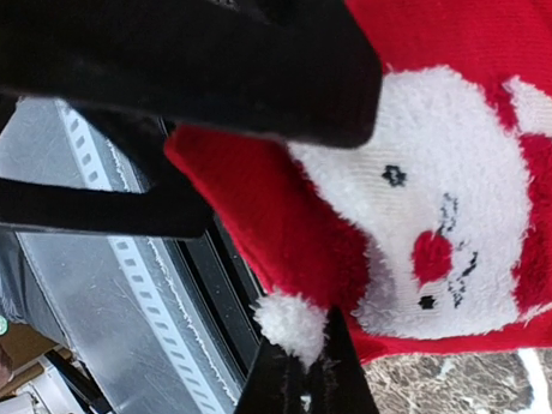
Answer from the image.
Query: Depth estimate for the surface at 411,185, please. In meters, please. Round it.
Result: approx. 0.06 m
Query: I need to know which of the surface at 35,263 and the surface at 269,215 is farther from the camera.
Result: the surface at 35,263
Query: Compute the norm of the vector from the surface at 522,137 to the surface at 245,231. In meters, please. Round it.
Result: approx. 0.05 m
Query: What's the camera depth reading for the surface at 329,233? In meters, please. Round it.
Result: approx. 0.07 m
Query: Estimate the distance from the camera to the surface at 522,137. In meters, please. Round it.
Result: approx. 0.06 m
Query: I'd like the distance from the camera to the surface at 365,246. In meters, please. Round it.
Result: approx. 0.07 m
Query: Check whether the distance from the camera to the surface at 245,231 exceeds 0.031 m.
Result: yes
